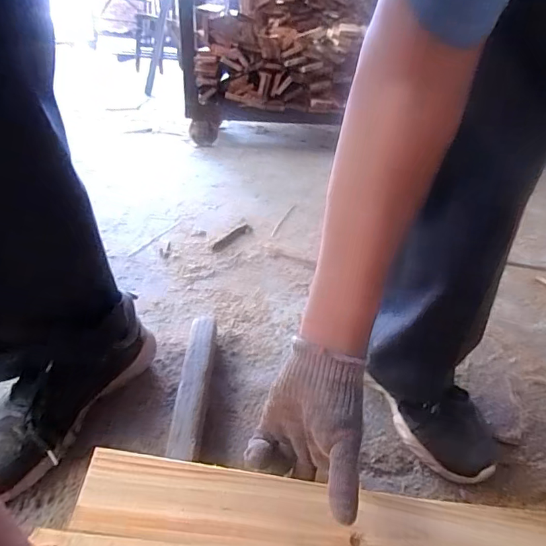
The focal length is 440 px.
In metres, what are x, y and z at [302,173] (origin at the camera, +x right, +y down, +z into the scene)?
(0.104, -0.333, 1.488)

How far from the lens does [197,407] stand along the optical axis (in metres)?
0.523

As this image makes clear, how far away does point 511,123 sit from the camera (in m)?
0.363

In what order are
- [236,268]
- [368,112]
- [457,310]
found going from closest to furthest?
[368,112] < [457,310] < [236,268]

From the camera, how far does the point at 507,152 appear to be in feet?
1.209

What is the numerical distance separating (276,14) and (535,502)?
237.5 centimetres

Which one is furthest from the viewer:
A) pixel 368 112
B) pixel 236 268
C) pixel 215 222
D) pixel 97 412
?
pixel 215 222

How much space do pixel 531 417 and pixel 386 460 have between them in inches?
8.73

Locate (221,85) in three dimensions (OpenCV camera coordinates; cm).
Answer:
(-18.7, -70.2, 169.8)

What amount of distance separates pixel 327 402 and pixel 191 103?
152.5cm

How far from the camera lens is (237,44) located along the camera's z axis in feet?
5.344

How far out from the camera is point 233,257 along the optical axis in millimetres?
947

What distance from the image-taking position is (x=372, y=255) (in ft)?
1.124

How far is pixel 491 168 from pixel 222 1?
2456 mm

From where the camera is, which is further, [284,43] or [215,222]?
[284,43]

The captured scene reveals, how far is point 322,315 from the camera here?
371 mm

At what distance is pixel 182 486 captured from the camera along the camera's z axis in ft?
1.228

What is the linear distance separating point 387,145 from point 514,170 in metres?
0.140

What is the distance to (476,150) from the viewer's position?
38.8 centimetres

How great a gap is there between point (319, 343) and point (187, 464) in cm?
15.8

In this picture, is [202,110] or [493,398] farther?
[202,110]

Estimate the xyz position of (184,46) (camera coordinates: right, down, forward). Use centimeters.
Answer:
(-30.1, -78.6, 159.3)

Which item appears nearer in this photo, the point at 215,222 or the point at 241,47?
the point at 215,222
